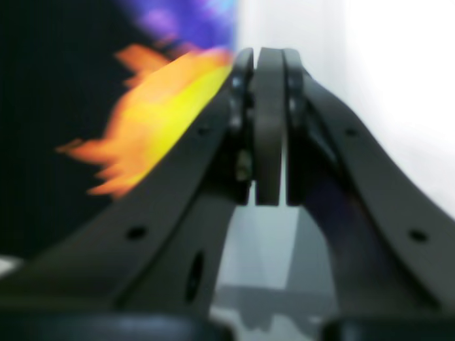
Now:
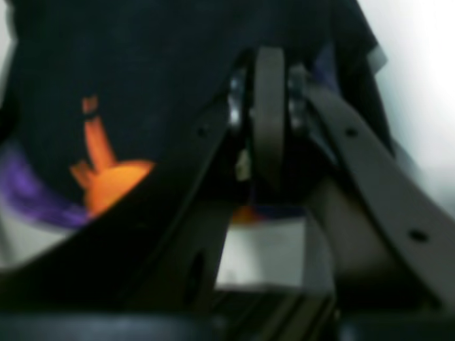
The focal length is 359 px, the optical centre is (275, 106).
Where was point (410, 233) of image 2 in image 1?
on the gripper
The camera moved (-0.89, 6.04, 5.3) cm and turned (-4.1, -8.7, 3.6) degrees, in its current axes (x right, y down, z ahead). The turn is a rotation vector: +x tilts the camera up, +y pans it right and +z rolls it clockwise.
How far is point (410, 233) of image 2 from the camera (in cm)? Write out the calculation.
Match in image 1: it moves with the camera, so can't triangulate
Depth ≈ 5.8 cm
